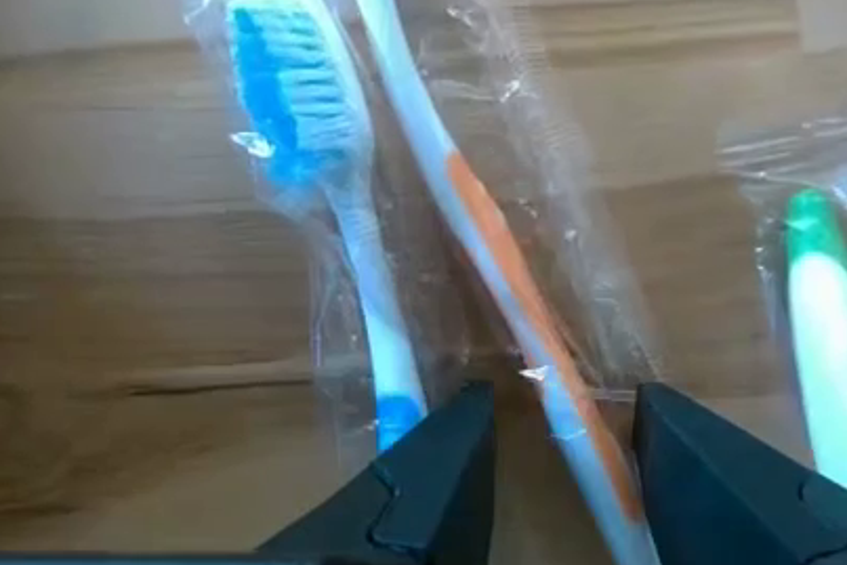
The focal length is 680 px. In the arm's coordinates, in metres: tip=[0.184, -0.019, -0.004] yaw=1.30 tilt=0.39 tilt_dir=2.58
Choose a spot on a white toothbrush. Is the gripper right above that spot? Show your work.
White toothbrush: at (600, 465)
Where the gripper would land: (561, 414)
Offset right in the image ≈ 0.005 m
Offset up in the image ≈ -0.007 m
Image right, in the arm's axes = (cos(yaw), sin(yaw)) = (cos(1.30), sin(1.30)) = (0.267, 0.964)
Image up, in the arm's axes = (-sin(yaw), cos(yaw)) = (-0.964, 0.267)
Move = offset right × image right + offset up × image up = 0.005 × (0.267, 0.964) + (-0.007) × (-0.964, 0.267) = (0.008, 0.003) m
New position = tip + move = (0.184, -0.019) + (0.008, 0.003) = (0.192, -0.016) m
Distance to move = √(0.008² + 0.003²) = 0.009 m
Lined up (within 0.02 m)? 0.009 < 0.02, so yes
